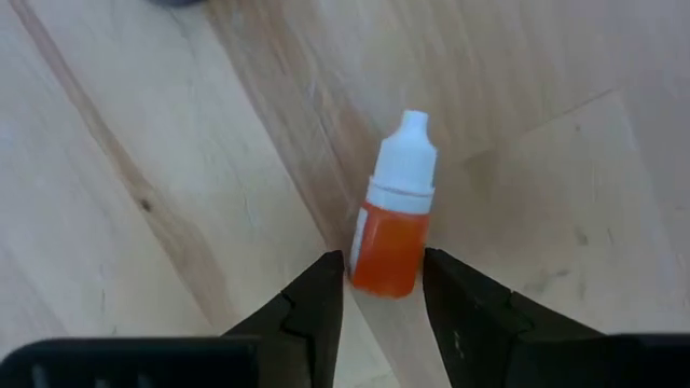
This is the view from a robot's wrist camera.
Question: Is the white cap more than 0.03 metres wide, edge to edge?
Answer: no

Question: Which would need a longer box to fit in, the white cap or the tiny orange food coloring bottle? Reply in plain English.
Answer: The tiny orange food coloring bottle, in real size.

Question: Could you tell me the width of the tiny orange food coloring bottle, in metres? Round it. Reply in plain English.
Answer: It's about 0.02 metres across.

